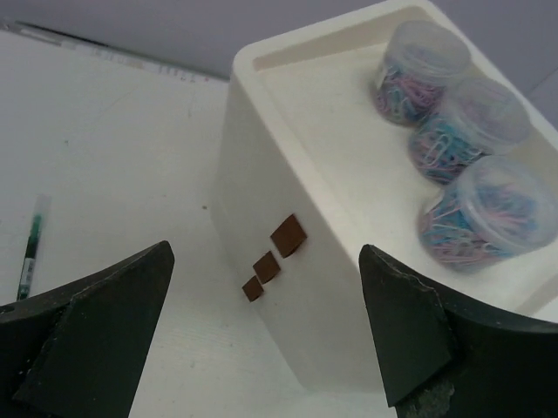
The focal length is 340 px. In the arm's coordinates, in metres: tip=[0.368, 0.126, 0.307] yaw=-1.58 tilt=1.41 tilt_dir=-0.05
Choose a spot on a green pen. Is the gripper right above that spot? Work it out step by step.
Green pen: at (44, 200)
Where the gripper would land: (223, 347)
Offset right in the image ≈ -0.235 m
Offset up in the image ≈ 0.161 m
Image right, in the arm's axes = (cos(yaw), sin(yaw)) = (cos(-1.58), sin(-1.58)) = (-0.009, -1.000)
Image up, in the arm's axes = (-sin(yaw), cos(yaw)) = (1.000, -0.009)
Move = offset right × image right + offset up × image up = -0.235 × (-0.009, -1.000) + 0.161 × (1.000, -0.009) = (0.163, 0.234) m
New position = tip + move = (0.368, 0.126) + (0.163, 0.234) = (0.531, 0.360) m
Length of the move = √(0.163² + 0.234²) = 0.285 m
Lined up (within 0.02 m)? 0.285 ≥ 0.02, so no
